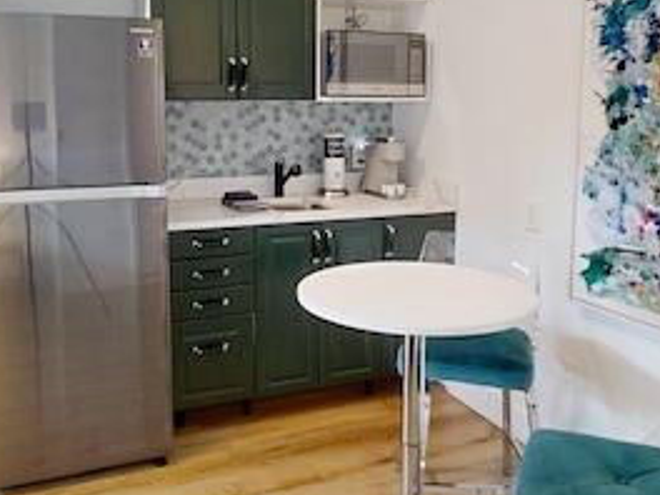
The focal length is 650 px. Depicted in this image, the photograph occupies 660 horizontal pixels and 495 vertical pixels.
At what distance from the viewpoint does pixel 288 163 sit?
11.2 feet

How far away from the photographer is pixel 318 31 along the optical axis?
300 cm

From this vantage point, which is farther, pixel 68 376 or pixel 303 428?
pixel 303 428

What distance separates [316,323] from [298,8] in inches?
57.9

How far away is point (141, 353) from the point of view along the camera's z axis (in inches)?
98.6

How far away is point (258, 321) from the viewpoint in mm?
2938

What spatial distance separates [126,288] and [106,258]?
14 centimetres

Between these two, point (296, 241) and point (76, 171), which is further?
point (296, 241)

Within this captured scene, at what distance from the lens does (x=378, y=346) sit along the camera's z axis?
321 centimetres

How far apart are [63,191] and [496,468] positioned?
196 cm

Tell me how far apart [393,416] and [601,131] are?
158 cm

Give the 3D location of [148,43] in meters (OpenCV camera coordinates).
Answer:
(-0.66, -0.74, 2.24)

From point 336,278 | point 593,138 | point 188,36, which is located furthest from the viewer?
point 188,36

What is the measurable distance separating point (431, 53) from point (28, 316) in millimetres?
2195

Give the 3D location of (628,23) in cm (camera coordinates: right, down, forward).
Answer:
(97, -74, 212)

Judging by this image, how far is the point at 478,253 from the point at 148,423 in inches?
63.0

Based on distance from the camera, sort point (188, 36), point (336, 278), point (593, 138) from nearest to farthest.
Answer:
point (336, 278) → point (593, 138) → point (188, 36)

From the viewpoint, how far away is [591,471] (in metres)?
1.66

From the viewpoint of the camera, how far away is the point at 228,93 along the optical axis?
287 centimetres

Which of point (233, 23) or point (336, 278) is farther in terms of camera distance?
point (233, 23)

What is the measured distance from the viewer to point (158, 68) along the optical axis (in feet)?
7.46

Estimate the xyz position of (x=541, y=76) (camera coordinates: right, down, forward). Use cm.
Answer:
(82, -68, 254)

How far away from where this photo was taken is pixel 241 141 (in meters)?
3.31
